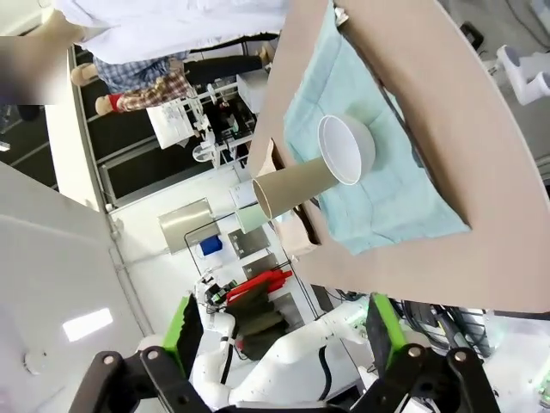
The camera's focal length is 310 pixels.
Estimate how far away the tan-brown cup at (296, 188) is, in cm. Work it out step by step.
Real size: about 6.9 cm
Endpoints: (286, 168), (303, 201)
Size in pixels = sqrt((303 - 286)^2 + (201 - 168)^2) = 37 px
Depth = focal length * real size / size in pixels = 310 * 6.9 / 37 = 57.8 cm
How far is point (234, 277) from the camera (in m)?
4.707
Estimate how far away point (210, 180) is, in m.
4.801
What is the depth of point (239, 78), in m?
2.824
